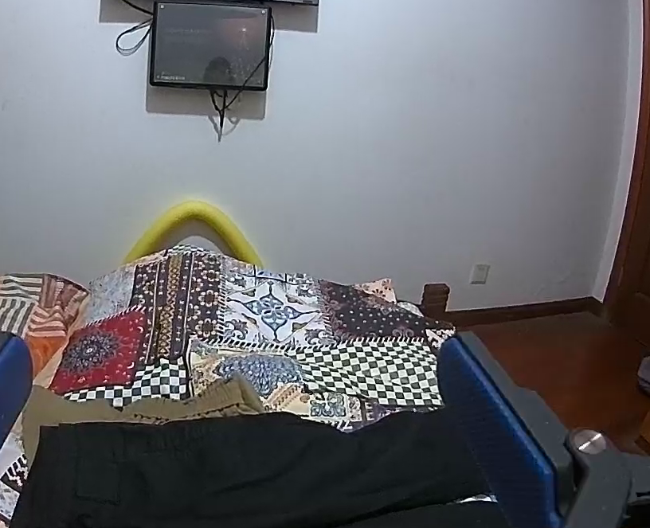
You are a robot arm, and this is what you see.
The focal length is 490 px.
The distance from the camera to the spot at pixel [605, 294] minus the distance to the spot at pixel [73, 189] comes out to 0.80 m.
Out of the spot at pixel [472, 117] and the spot at pixel [419, 315], closest to the camera is the spot at pixel [419, 315].
The spot at pixel [625, 150] lies at roughly 2.13 m from the camera.
